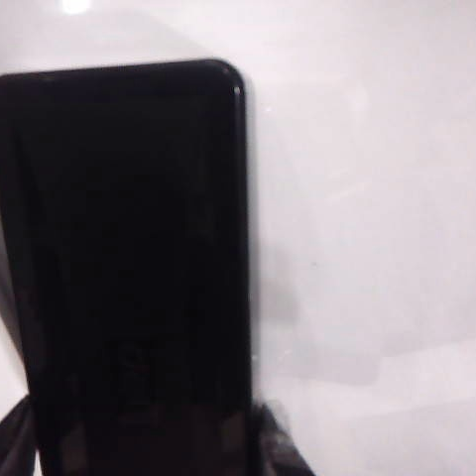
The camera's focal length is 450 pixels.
**Which way to the glossy whiteboard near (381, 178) from the tool tip, left or right?**
right

**Distance the end effector must still advance to draw even with the black eraser? (Unit: metres)**
approximately 0.019 m

**How far ahead of your fingertips is the glossy whiteboard, counting only the way the gripper faces? (Unit: metres)**
approximately 0.030 m

**Give the lateral move that would center the gripper on the black eraser. (Unit: metres)**
left: 0.005 m

**In the gripper's camera frame: up or down to point at the black eraser?**
up

